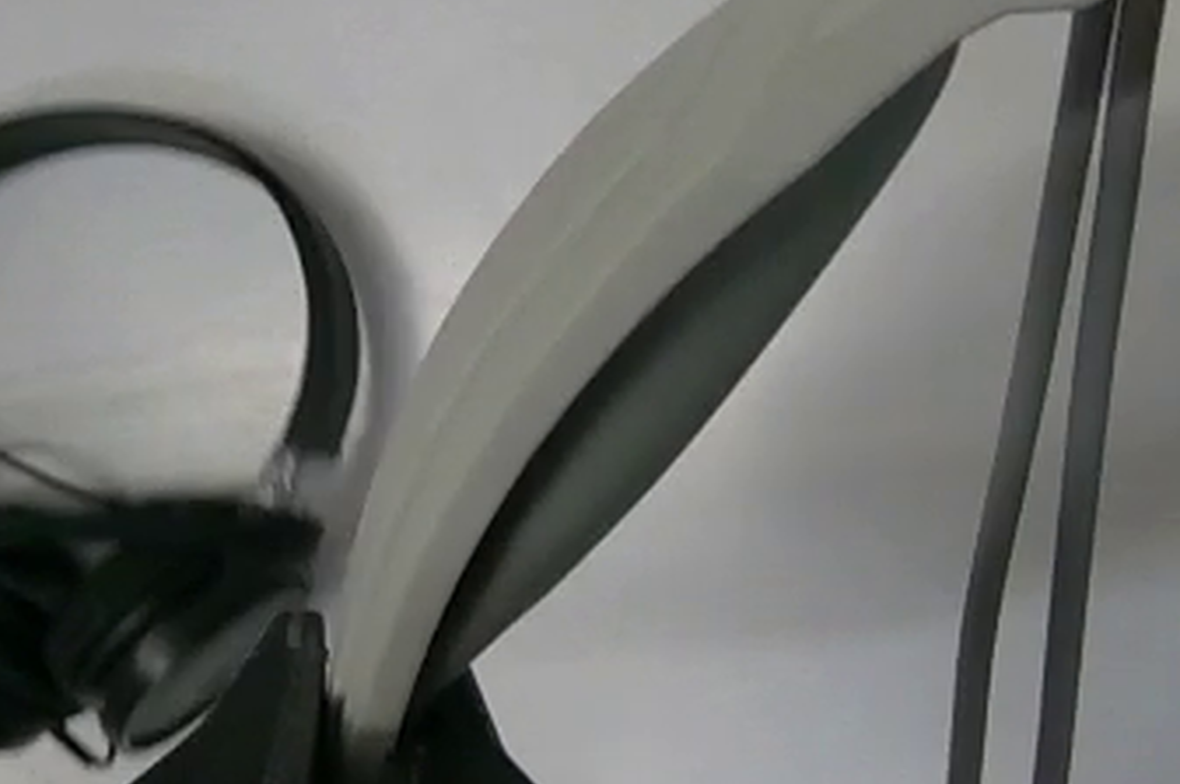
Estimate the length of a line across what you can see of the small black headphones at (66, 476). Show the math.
Actual span ≈ 16.7 cm
Edge pixels: (33, 736), (113, 111)
Span in the image = √((113 - 33)² + (736 - 111)²) = 630 px
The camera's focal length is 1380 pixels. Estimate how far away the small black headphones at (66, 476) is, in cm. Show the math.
Distance from the camera = focal length · actual span / span in the image = 1380 · 16.7 / 630 = 36.6 cm
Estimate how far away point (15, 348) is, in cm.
40.1
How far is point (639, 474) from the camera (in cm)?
11.6
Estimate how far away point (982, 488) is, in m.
0.326
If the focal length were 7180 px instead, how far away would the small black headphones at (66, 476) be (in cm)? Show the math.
Distance from the camera = focal length · actual span / span in the image = 7180 · 16.7 / 630 = 190.3 cm
